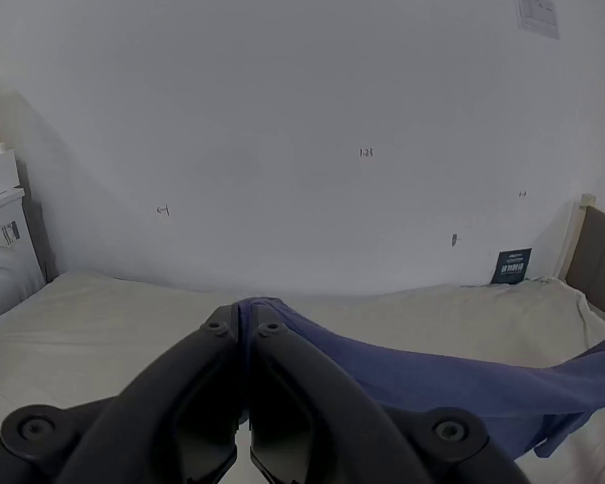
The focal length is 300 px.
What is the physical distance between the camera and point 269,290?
1023mm

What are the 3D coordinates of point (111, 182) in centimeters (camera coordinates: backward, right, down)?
(-86.5, -66.2, -18.5)

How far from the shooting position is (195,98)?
744 mm

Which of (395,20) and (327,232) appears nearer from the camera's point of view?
(395,20)

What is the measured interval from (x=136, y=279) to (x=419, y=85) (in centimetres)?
119.6

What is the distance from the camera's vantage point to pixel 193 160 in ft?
2.725

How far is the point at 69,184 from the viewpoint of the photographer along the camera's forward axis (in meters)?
0.871

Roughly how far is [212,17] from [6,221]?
1.026 metres

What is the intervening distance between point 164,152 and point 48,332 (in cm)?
67.1

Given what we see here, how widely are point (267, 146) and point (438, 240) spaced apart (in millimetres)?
633

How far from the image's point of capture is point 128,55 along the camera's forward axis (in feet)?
2.201

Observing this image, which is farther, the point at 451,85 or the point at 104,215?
the point at 104,215

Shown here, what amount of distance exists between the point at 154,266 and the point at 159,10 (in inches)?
35.01

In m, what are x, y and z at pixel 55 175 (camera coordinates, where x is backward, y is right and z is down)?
(-0.855, -0.955, -0.216)

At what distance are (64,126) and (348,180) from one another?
102.0 cm

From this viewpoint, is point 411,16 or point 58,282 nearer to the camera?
point 411,16

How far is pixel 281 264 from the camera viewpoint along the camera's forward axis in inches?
38.50

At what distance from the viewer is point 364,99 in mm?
753

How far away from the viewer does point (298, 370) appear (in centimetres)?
7.7

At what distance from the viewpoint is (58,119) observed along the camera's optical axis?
2.479ft

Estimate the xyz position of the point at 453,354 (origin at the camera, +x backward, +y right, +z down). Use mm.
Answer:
(-719, 409, 313)
